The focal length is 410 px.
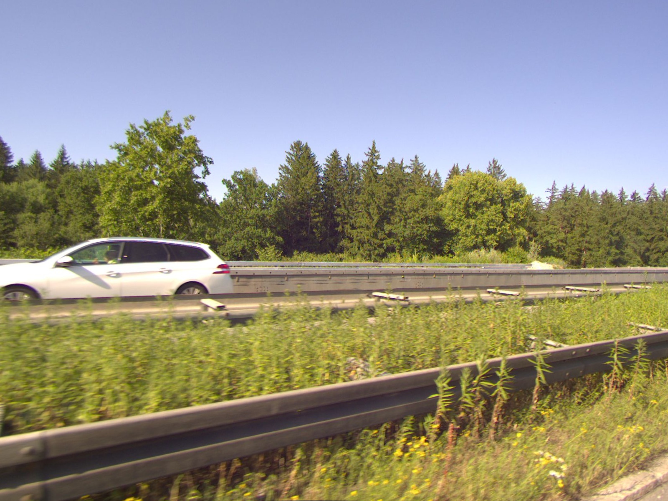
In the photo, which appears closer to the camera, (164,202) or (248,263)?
(248,263)

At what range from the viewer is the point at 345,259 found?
716 inches

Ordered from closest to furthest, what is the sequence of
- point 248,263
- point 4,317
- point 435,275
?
point 4,317 < point 248,263 < point 435,275

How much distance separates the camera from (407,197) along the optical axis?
250 feet

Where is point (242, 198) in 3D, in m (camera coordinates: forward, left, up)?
(71.18, 15.98, 8.62)

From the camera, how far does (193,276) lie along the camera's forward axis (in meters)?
7.81

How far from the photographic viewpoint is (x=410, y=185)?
3087 inches

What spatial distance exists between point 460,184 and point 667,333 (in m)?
67.6

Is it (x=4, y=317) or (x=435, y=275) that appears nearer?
(x=4, y=317)

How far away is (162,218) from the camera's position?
1926 cm

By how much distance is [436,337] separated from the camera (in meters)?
3.23

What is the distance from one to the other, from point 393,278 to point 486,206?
59250 millimetres

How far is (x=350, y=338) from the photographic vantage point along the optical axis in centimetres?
272

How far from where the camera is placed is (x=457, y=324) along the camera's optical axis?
388 cm

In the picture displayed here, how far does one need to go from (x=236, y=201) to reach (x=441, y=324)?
68858mm

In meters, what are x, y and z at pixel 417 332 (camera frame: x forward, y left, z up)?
(3.07, -0.61, -0.59)

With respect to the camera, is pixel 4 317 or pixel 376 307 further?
pixel 376 307

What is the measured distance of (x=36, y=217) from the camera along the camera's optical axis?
6014cm

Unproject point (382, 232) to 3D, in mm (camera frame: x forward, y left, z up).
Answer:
(74048, -8624, 3147)

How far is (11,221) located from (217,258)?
233 feet

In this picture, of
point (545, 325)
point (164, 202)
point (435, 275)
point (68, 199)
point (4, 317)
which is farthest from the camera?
point (68, 199)

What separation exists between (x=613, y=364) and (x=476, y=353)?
74.3 inches

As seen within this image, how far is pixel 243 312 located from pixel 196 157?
57.9 feet
